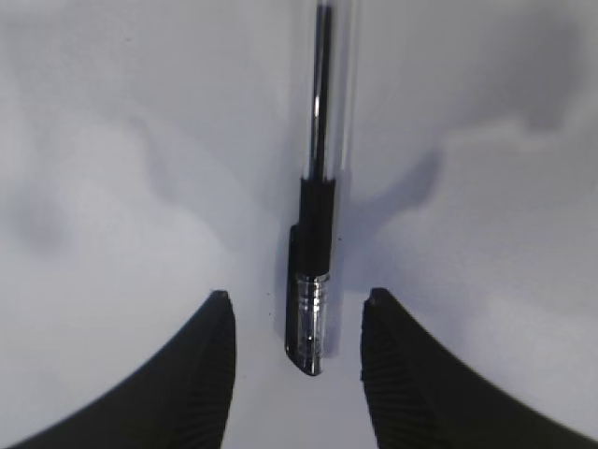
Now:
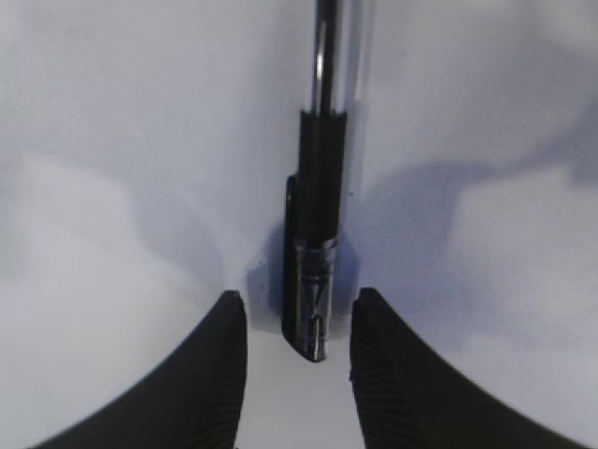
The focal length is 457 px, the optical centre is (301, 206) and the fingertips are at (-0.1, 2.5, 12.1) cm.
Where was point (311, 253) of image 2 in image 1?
[309, 285]
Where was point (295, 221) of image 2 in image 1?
[296, 259]
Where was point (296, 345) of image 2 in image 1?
[297, 361]
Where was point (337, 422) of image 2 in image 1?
[333, 429]
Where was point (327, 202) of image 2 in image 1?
[321, 245]
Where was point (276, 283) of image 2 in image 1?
[281, 311]
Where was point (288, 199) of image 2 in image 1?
[291, 242]
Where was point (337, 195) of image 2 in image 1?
[329, 240]
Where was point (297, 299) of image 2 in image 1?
[298, 323]
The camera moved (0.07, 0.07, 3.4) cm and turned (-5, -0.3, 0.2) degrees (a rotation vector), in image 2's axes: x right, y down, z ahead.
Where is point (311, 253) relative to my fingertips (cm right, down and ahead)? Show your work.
Same point in image 1: (309, 285)
Lens distortion: small
With the camera's turn undone = (309, 285) rotated by (5, 0.3, -0.2) degrees = (311, 244)
Shift in y = 244 - 253 = -9 px, too small to triangulate
Estimated depth ≈ 11.1 cm
Right of the camera = (x - centre x) · depth / focal length = (311 - 301) · 11.1 / 457 = 0.2 cm
Down from the camera = (y - centre y) · depth / focal length = (253 - 206) · 11.1 / 457 = 1.1 cm
Offset = (right, down, depth) - fingertips = (0.2, 1.1, 11.1) - (-0.1, 2.5, 12.1) = (0.3, -1.4, -1.0) cm
Between the fingers? maybe
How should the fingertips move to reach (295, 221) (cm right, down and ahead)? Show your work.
Same point in image 1: (296, 259)
Lens distortion: small
With the camera's turn undone = (296, 259) rotated by (5, 0.3, -0.2) degrees = (299, 219)
Shift in x = 299 - 295 = 4 px, too small to triangulate
Estimated depth ≈ 11.0 cm
Right of the camera = (x - centre x) · depth / focal length = (295 - 301) · 11.0 / 457 = -0.1 cm
Down from the camera = (y - centre y) · depth / focal length = (221 - 206) · 11.0 / 457 = 0.4 cm
Offset = (right, down, depth) - fingertips = (-0.1, 0.4, 11.0) - (-0.1, 2.5, 12.1) = (0.0, -2.1, -1.1) cm
Between the fingers? no
